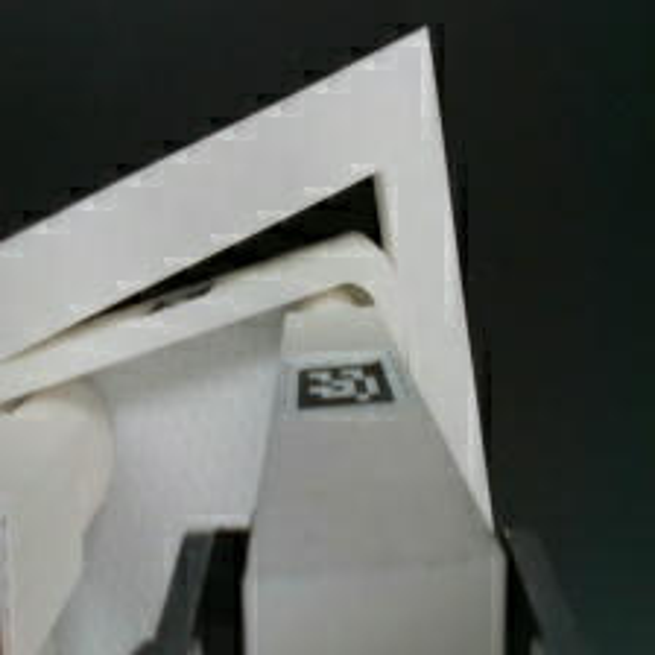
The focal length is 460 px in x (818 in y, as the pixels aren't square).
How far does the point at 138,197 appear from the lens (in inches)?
5.80

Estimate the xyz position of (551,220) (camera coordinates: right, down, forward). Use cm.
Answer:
(8.5, -2.2, 18.1)

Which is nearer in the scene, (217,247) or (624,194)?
(217,247)

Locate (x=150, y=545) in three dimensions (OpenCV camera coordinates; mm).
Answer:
(-74, 51, 188)

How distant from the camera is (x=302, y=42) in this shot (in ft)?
0.561

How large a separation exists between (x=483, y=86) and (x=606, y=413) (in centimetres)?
9.2

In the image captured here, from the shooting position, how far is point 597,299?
0.185m

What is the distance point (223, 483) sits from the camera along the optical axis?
0.187m

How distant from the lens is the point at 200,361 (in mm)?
182

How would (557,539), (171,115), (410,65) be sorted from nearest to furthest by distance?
(410,65), (171,115), (557,539)

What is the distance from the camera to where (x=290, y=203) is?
0.149 metres

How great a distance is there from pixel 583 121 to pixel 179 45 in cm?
15.3

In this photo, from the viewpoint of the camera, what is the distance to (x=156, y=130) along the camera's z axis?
172 millimetres

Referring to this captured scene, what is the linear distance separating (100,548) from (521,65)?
0.644 feet

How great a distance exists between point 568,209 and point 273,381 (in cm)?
12.2

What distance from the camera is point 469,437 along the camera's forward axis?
0.160 meters

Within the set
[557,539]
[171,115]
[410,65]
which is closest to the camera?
[410,65]

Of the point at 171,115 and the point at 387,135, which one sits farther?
the point at 171,115

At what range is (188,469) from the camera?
0.610 ft

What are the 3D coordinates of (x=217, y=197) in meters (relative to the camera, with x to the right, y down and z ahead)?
(-0.037, -0.023, 0.148)

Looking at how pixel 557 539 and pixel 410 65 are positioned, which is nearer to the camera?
pixel 410 65

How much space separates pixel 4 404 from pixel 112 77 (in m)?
0.074

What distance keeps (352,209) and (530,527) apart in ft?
0.350
